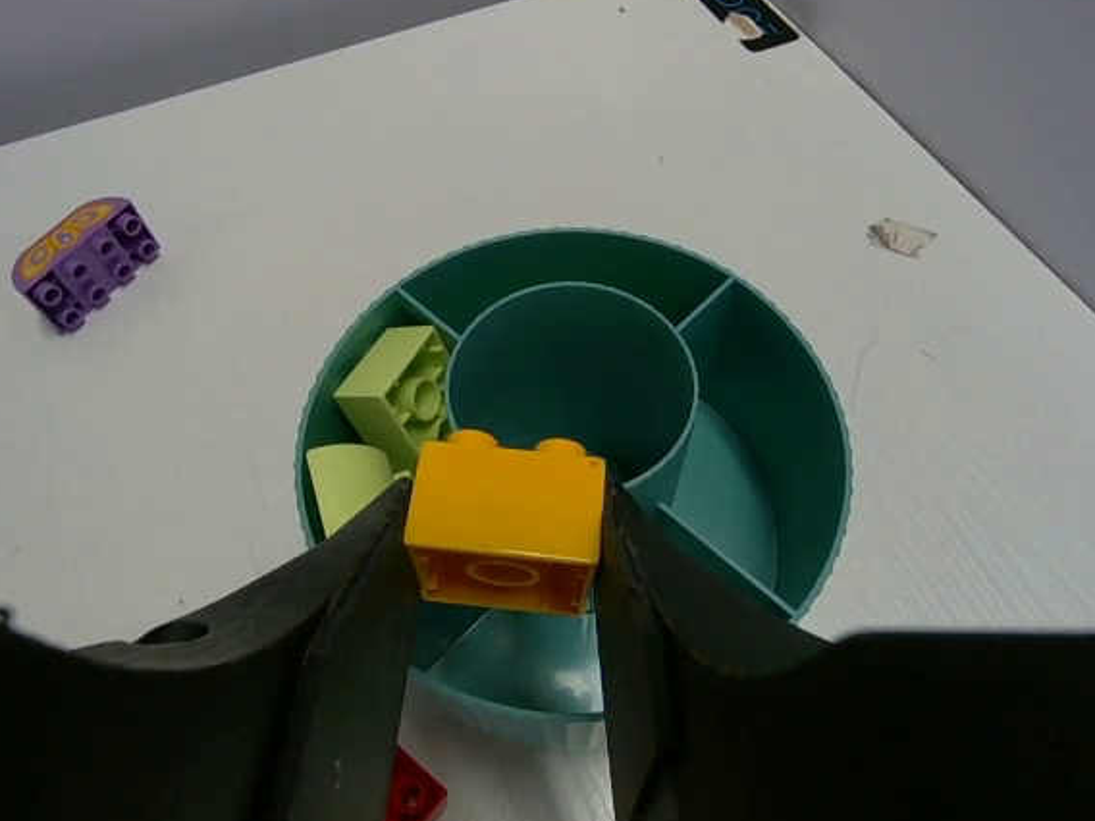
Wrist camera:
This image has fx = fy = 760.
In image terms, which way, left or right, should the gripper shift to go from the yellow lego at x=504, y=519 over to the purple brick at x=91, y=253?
left
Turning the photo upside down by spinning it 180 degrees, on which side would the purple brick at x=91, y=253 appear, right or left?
right
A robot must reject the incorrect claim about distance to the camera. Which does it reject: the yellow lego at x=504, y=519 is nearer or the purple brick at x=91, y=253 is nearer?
the purple brick is nearer
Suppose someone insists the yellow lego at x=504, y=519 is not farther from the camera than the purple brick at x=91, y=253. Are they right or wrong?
right
